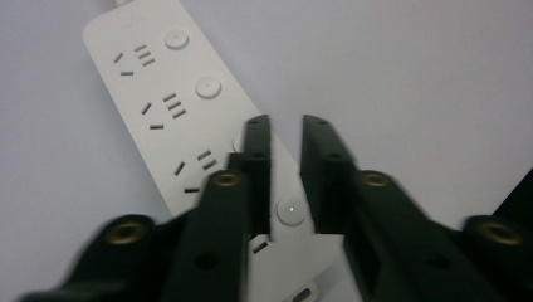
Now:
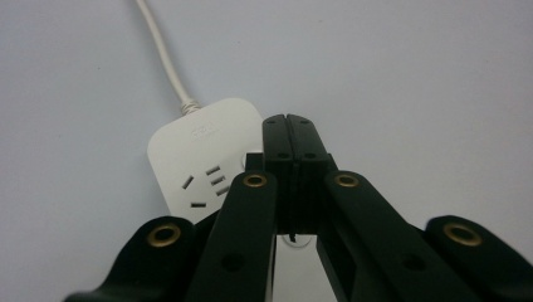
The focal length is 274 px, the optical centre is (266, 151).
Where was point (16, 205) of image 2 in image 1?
out of view
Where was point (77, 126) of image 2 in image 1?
[23, 35]
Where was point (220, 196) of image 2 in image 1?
[146, 68]
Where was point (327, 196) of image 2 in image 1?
on the gripper
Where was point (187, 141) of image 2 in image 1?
[118, 28]
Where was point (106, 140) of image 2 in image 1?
[52, 46]
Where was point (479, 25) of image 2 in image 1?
out of view
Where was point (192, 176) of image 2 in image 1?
[123, 54]
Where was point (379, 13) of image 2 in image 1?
out of view
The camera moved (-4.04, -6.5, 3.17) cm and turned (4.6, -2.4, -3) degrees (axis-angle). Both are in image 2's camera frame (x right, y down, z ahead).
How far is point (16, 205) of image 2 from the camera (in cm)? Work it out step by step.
Same point in image 1: out of view, so can't triangulate
Depth ≈ 17.2 cm
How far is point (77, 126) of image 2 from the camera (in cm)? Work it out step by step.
Same point in image 1: (23, 35)
Lens distortion: small
With the camera's turn undone = (23, 35) rotated by (-4.6, 2.4, 3) degrees = (55, 52)
Shift in y = 52 - 126 = -74 px
Pixels from centre = 52 - 151 = -99 px
Depth = (focal length · move down - pixels from centre · move ahead) / shift = (274 · (-6.5) - (-99) · 3.17) / (-74) = (-1781 - (-313.83)) / (-74) = -1467.17 / (-74) = 19.8 cm
